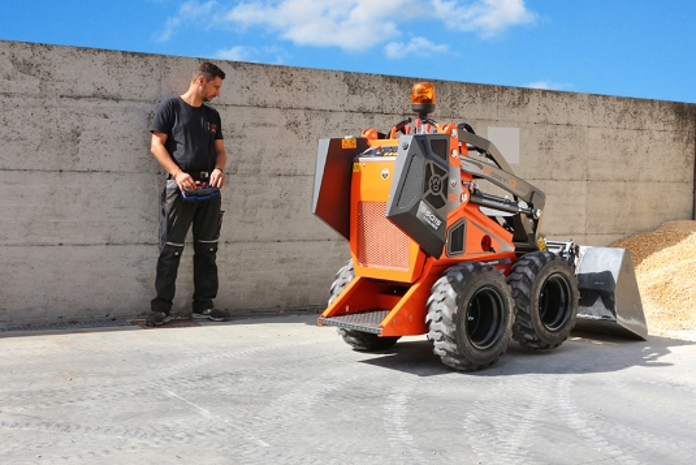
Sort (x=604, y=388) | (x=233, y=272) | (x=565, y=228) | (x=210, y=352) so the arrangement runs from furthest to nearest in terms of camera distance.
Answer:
(x=565, y=228), (x=233, y=272), (x=210, y=352), (x=604, y=388)

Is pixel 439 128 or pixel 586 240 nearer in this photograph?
pixel 439 128

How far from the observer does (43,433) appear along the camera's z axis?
13.7 feet

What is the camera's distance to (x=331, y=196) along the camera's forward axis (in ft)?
19.8

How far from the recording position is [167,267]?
7442mm

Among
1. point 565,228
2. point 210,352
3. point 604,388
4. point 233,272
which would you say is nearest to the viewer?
point 604,388

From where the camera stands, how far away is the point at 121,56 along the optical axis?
7517mm

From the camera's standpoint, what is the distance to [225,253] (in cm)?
803

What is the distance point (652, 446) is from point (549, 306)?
8.55 feet

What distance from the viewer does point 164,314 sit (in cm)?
743

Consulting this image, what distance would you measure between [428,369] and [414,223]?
1073 mm

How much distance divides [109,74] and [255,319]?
2.64 meters

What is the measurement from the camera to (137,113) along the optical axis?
762cm

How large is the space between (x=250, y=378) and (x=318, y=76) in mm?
3999

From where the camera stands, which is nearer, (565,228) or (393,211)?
(393,211)

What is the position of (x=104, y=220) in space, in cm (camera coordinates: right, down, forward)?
(-224, -11, 754)

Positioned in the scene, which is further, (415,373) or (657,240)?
(657,240)

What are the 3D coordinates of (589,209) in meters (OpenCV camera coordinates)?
(3.16, -0.31, 10.52)

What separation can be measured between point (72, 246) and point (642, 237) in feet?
23.8

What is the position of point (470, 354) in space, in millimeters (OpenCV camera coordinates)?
(830, 829, 5509)

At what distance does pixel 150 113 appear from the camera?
7.68 m

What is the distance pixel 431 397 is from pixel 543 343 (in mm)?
1644

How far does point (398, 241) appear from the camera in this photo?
229 inches
